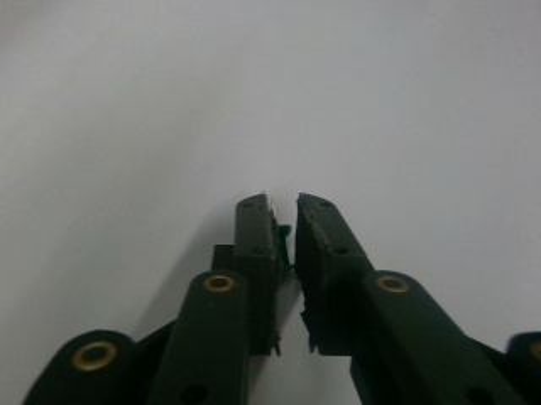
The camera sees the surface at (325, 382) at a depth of 0.104 meters.
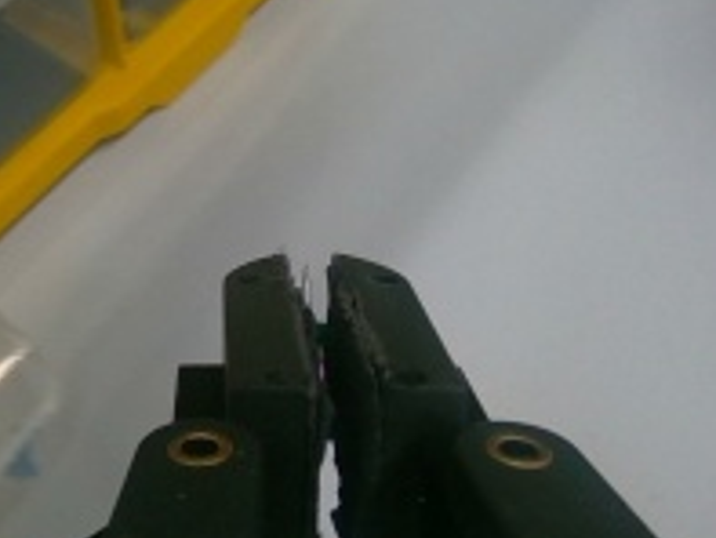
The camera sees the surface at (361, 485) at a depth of 0.084 meters.
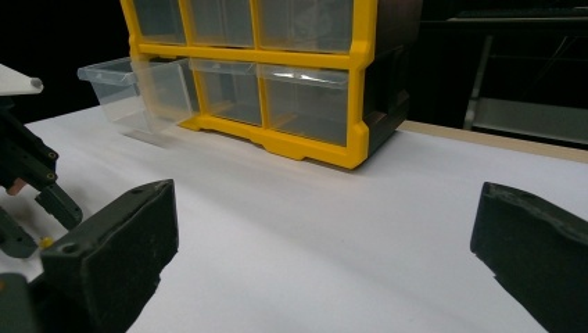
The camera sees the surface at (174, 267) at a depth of 0.221 meters.
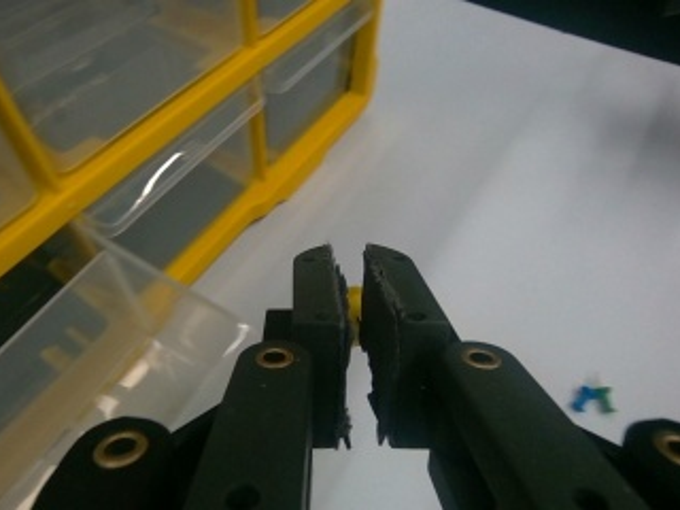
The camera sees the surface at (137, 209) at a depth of 0.196 meters.
